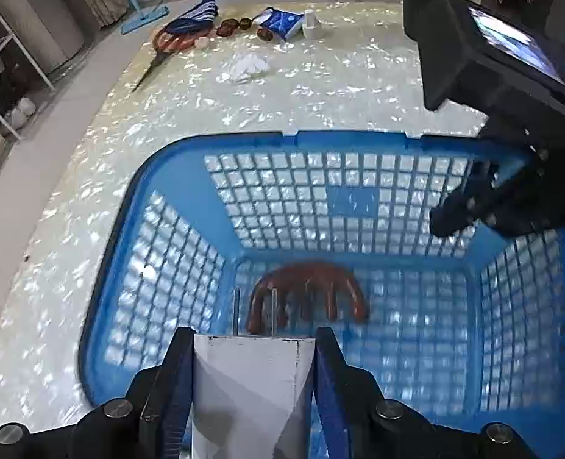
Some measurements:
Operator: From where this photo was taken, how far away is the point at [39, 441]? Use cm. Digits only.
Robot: 6.1
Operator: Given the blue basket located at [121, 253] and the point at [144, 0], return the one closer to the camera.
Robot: blue basket located at [121, 253]
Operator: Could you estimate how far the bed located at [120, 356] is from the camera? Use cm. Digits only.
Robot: can't see any bed
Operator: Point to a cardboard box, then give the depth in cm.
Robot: cardboard box not visible
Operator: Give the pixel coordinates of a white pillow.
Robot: not in view
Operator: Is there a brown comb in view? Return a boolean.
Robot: true
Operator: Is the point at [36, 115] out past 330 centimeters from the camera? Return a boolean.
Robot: false
